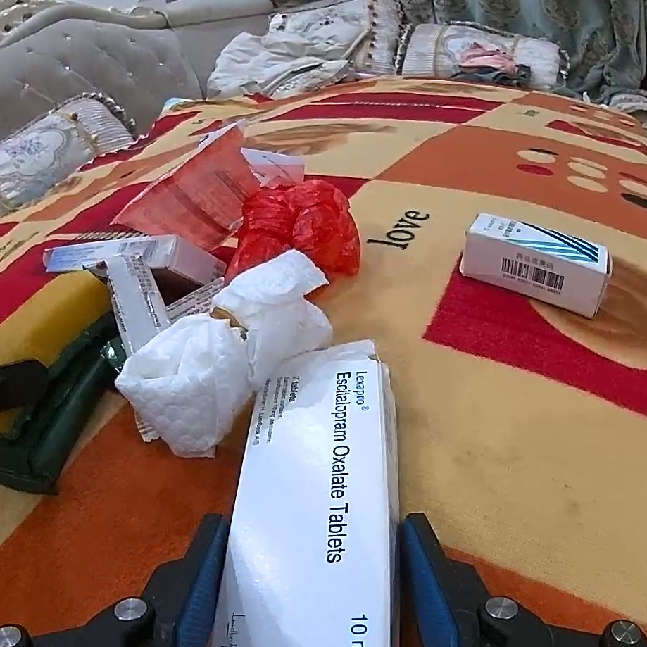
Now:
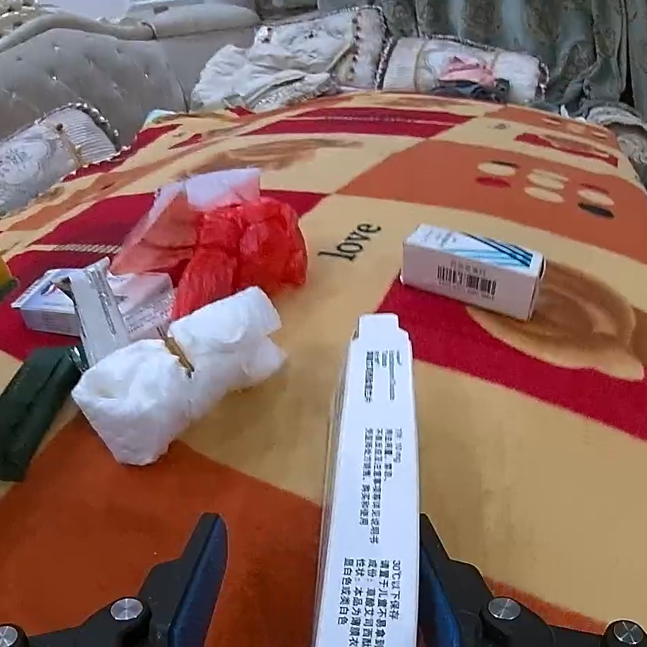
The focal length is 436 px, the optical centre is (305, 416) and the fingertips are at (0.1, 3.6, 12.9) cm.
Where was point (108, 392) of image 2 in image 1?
[155, 373]
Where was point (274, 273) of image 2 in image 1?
[328, 262]
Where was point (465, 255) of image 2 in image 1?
[531, 247]
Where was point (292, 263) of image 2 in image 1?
[345, 251]
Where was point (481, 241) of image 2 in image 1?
[545, 233]
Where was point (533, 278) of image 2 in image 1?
[601, 273]
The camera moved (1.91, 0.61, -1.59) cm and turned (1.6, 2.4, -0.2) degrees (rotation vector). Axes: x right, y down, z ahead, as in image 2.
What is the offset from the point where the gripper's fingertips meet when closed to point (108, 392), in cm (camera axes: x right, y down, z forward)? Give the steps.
In image 1: (155, 373)
Lens distortion: too large to triangulate
Depth by eye ≈ 15.1 cm
Right of the camera ≈ -7.4 cm
Down from the camera ≈ -0.9 cm
From the fingertips = (right, down, depth) − fingertips = (-7.4, -0.9, 15.1) − (0.1, 3.6, 12.9) = (-7.5, -4.5, 2.2) cm
Is that point where the fingertips would close? no
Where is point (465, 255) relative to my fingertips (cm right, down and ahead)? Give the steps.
In image 1: (531, 247)
Lens distortion: too large to triangulate
Depth by eye ≈ 19.5 cm
Right of the camera ≈ 7.9 cm
Down from the camera ≈ -8.0 cm
From the fingertips = (right, down, depth) − fingertips = (7.9, -8.0, 19.5) − (0.1, 3.6, 12.9) = (7.8, -11.6, 6.6) cm
Is that point where the fingertips would close? no
